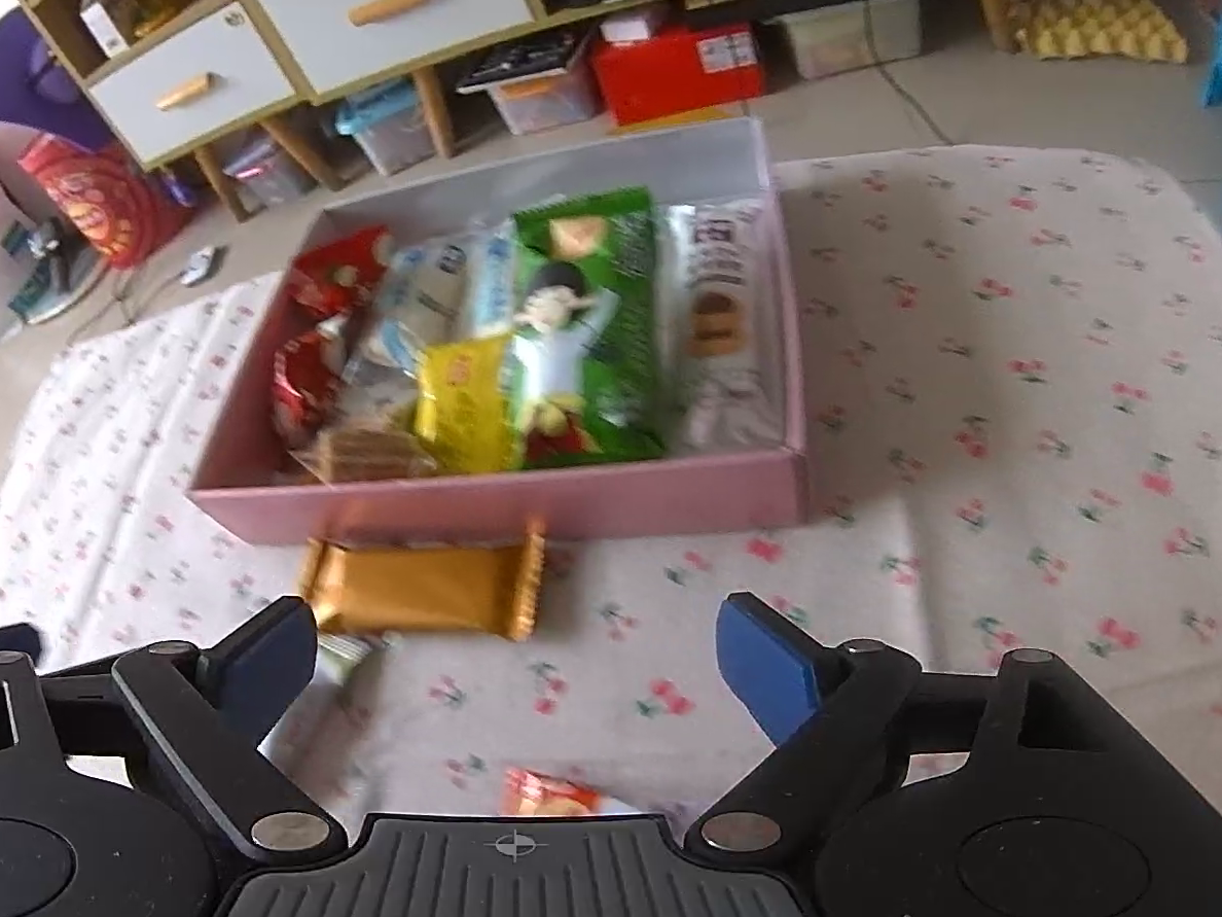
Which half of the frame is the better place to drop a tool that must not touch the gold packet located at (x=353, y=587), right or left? Right.
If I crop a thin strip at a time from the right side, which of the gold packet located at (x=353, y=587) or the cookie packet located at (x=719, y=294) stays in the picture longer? The gold packet.
